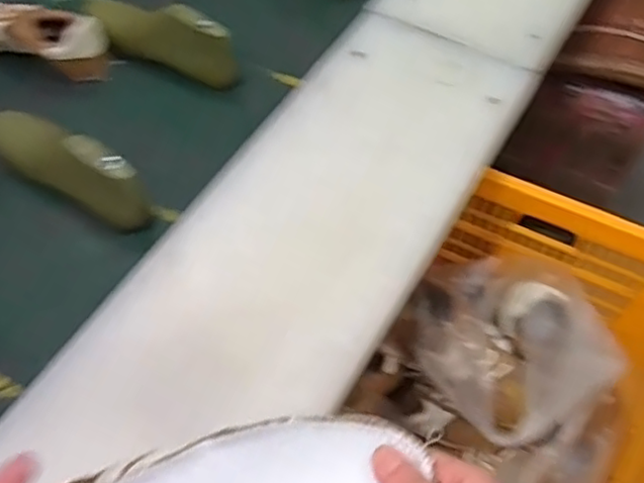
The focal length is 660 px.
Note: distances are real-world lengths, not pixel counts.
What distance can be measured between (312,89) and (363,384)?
1.224ft

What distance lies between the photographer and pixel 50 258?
717 millimetres

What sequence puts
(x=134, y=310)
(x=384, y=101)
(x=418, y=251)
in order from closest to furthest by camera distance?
(x=134, y=310) < (x=418, y=251) < (x=384, y=101)

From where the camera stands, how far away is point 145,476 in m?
0.32

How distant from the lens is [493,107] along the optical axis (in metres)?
0.83

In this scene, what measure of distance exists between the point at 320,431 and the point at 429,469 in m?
0.06

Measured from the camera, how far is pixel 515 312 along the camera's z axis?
779 mm

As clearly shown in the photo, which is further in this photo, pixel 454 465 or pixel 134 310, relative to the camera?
pixel 134 310

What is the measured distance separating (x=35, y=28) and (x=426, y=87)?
512 mm

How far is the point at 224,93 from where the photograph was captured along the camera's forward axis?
3.015 feet

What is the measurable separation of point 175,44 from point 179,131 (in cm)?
11.2

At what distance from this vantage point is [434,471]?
0.34m

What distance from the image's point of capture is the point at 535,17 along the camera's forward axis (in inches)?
36.81

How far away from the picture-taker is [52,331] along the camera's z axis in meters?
0.68

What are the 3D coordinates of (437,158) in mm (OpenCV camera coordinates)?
(127, -90, 736)

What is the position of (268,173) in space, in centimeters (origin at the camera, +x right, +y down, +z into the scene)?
(-5.9, -7.3, 72.3)

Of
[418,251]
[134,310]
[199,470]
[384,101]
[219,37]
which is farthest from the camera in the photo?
[219,37]

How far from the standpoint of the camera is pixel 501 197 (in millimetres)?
898

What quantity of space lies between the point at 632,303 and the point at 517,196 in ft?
0.74

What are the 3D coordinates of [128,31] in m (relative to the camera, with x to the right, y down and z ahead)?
(-0.259, -0.278, 0.893)

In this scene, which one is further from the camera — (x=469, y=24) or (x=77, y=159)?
(x=469, y=24)

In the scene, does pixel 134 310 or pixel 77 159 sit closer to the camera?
pixel 134 310

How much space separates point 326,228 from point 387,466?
0.38m
